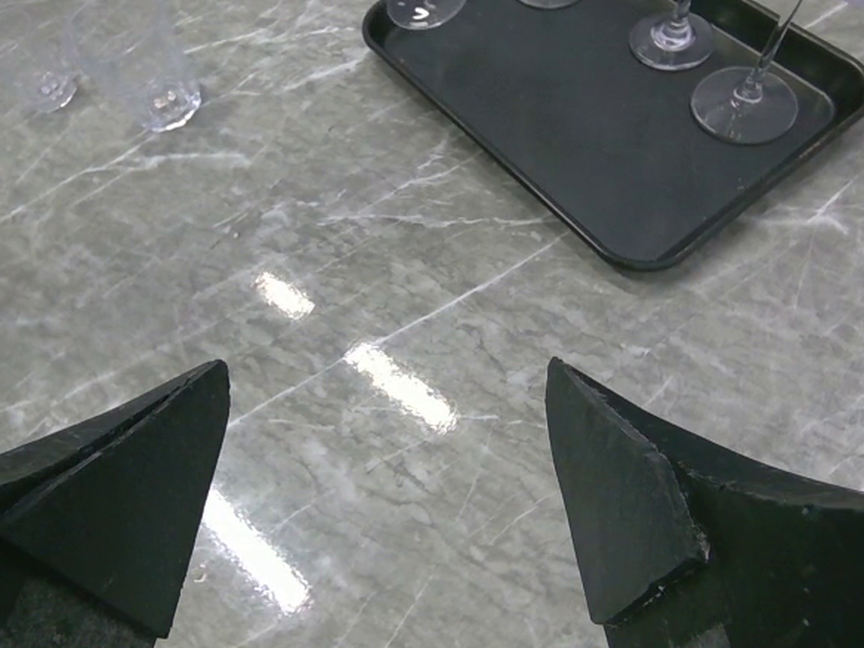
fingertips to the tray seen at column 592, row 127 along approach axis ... 31.0 cm
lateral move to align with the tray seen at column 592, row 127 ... Right by 14.8 cm
